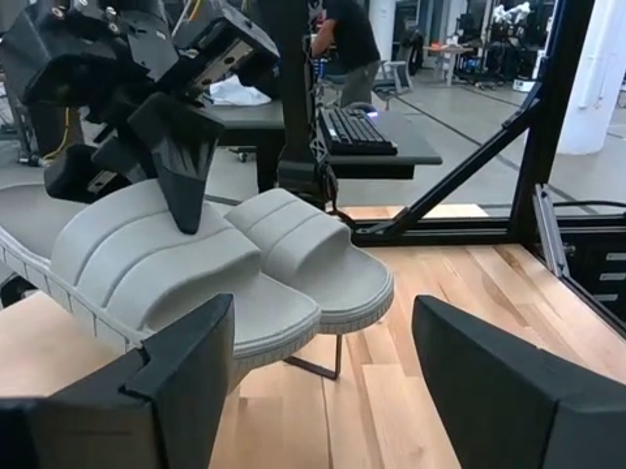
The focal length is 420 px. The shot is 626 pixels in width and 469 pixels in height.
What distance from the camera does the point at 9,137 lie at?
3.919 meters

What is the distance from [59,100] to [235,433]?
0.313m

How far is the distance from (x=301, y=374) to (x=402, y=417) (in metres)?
0.112

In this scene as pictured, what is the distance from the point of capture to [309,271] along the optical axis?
0.309 metres

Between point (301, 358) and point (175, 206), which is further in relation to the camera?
point (301, 358)

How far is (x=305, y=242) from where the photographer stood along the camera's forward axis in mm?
312

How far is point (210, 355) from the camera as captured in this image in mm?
81

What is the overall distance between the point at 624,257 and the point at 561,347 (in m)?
0.352

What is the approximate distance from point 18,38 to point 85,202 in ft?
0.383

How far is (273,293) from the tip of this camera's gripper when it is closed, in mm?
155

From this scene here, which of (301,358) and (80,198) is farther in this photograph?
(301,358)

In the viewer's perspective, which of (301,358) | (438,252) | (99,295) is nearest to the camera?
(99,295)

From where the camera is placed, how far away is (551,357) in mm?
74

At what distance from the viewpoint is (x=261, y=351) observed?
220mm

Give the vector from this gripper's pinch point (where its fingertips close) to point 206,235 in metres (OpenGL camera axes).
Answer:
(-0.066, 0.020, -0.136)

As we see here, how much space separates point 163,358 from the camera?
68 millimetres

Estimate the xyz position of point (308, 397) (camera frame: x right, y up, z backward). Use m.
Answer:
(-0.005, -0.167, -0.429)

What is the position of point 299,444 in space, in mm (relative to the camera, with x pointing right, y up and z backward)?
(-13, -191, -380)

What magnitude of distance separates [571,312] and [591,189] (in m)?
2.823

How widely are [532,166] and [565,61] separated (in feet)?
0.501

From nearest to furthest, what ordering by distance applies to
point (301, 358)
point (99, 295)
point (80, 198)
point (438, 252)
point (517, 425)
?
point (517, 425) → point (99, 295) → point (80, 198) → point (301, 358) → point (438, 252)

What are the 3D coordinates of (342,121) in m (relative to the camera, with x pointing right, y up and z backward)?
(0.081, 0.321, -1.214)

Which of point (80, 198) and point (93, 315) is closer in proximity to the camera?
point (93, 315)

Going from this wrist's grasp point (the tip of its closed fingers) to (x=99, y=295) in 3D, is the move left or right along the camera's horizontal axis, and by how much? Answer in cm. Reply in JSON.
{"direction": "left", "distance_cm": 11.3}

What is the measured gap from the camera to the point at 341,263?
0.335m

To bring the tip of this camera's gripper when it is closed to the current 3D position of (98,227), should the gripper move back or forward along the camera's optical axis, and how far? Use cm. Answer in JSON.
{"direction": "forward", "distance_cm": 11.3}

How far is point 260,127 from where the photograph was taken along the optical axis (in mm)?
989
